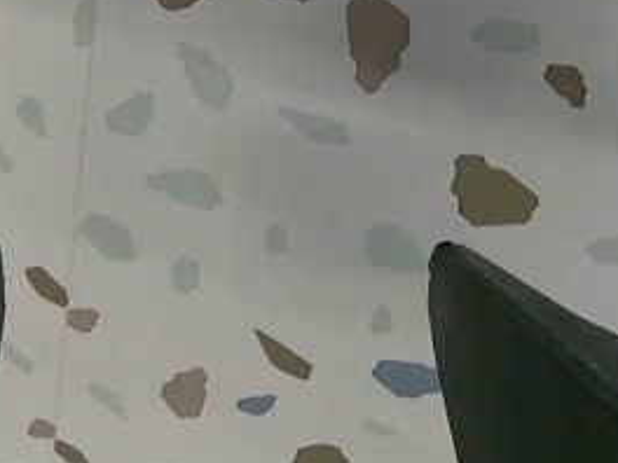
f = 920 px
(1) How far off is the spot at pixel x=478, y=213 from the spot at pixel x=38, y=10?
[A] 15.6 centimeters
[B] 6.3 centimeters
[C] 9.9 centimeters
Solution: C
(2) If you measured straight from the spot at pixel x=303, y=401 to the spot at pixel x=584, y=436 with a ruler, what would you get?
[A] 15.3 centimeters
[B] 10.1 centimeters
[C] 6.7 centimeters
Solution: A
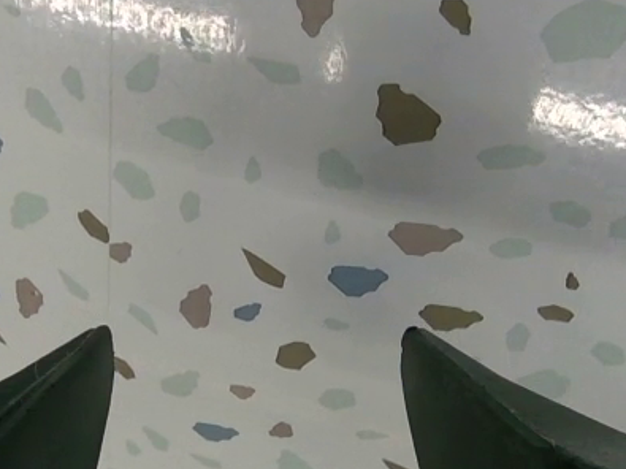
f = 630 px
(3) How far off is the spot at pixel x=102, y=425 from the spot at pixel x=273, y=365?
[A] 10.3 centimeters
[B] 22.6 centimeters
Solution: A
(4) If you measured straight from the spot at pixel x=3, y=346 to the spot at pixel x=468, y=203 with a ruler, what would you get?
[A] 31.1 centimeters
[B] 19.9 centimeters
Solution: B
